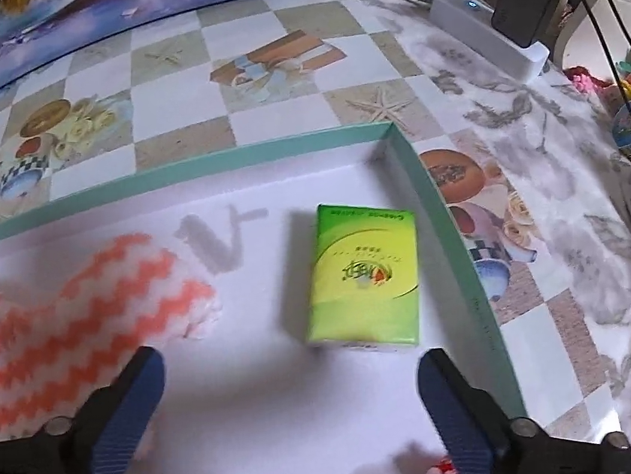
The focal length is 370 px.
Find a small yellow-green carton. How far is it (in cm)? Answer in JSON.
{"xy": [365, 260], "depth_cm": 15.3}
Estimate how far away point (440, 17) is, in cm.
27.1
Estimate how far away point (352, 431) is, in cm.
14.4
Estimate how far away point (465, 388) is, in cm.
8.1
